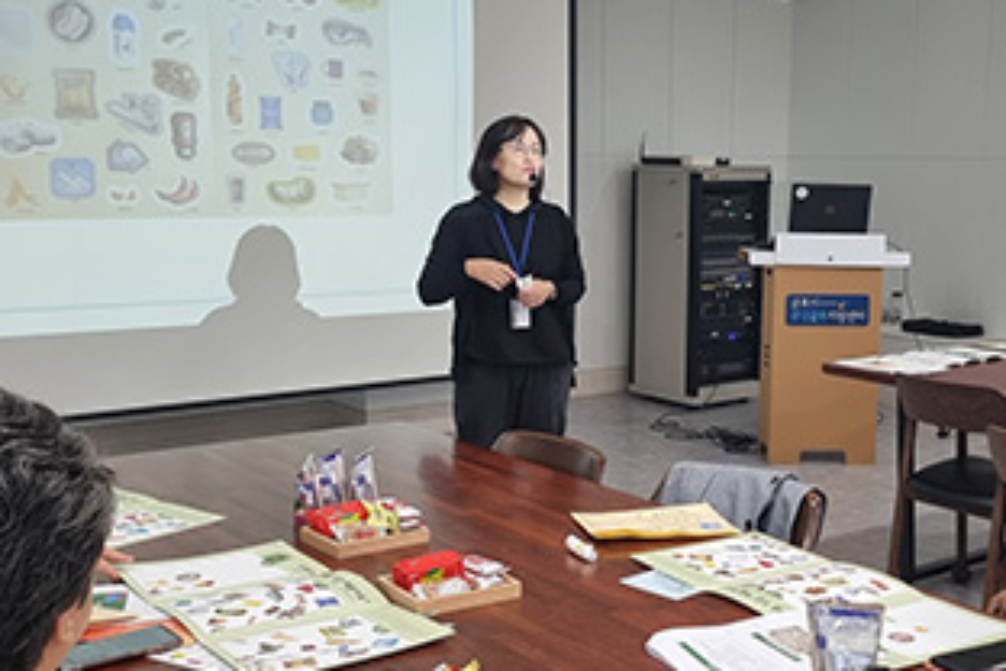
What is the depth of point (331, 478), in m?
2.303
